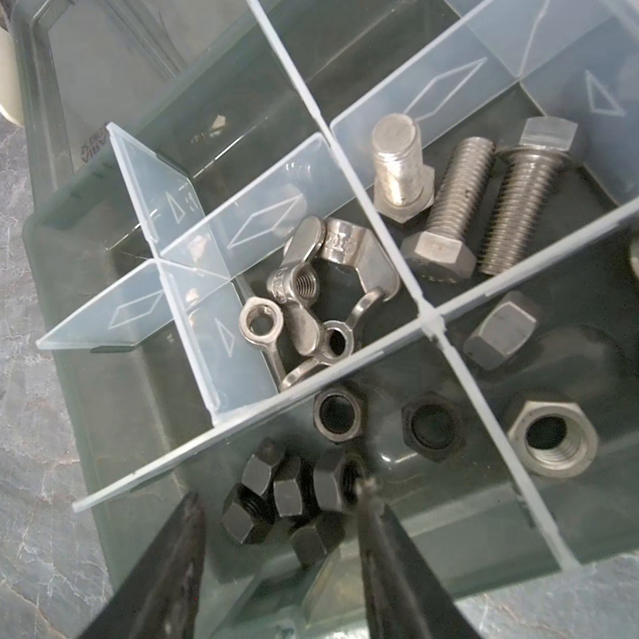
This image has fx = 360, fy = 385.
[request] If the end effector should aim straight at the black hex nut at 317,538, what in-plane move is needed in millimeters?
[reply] 16 right and 49 down
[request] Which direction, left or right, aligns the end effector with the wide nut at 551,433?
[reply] right
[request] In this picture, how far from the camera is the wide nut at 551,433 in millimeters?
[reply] 123
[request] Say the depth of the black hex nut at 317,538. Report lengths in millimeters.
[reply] 138
